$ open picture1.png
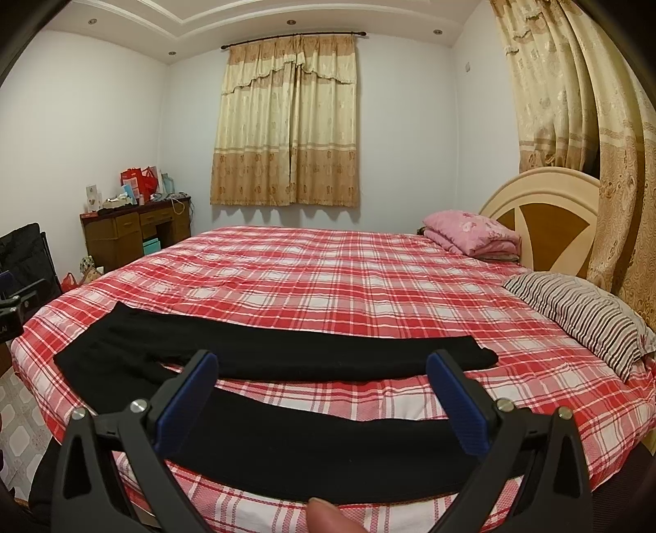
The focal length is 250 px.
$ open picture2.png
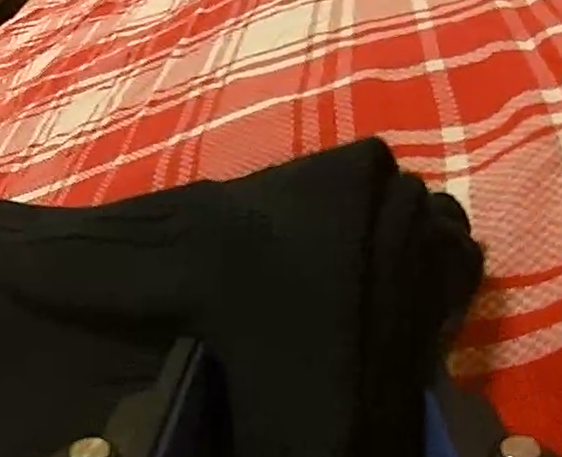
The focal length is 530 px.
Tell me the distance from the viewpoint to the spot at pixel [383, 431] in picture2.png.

9.4 centimetres

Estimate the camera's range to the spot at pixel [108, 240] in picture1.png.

149.6 centimetres

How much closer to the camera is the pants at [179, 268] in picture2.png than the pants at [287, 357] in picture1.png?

27.6 centimetres

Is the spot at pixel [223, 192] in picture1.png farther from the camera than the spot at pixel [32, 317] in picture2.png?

Yes

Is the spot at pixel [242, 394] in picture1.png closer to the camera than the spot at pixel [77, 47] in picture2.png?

Yes

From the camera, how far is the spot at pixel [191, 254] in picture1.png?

93.8 centimetres

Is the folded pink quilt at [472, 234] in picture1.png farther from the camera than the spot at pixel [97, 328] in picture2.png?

Yes

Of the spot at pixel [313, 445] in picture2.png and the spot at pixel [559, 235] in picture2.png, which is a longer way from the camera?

The spot at pixel [559, 235] in picture2.png

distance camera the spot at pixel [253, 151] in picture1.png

213.1 centimetres

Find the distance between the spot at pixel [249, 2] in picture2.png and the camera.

32.7 centimetres

